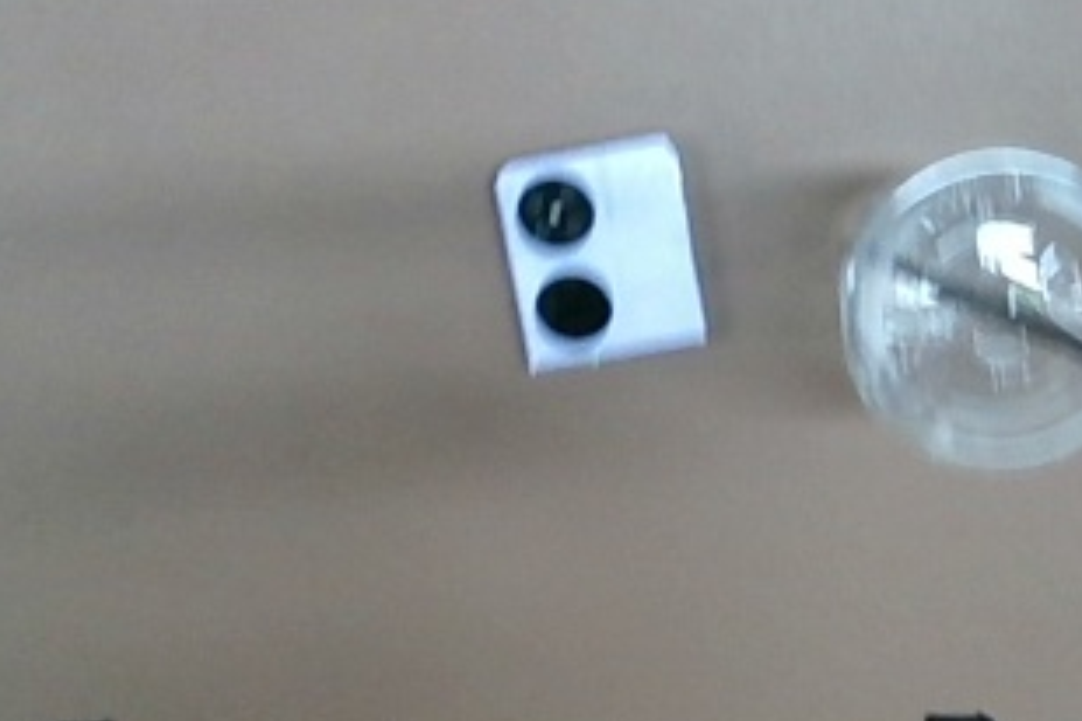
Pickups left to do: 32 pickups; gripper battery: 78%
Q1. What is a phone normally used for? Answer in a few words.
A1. Making calls and sending messages

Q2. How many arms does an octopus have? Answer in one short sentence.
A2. An octopus has eight arms.

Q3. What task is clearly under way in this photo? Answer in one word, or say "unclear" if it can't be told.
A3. Unclear

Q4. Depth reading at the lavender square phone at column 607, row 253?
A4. 56.3 cm.

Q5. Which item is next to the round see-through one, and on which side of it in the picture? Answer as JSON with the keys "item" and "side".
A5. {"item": "pale squarish object with two black circles", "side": "left"}

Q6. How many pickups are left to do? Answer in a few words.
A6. 32 pickups

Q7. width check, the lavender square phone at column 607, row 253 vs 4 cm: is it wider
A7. Yes.

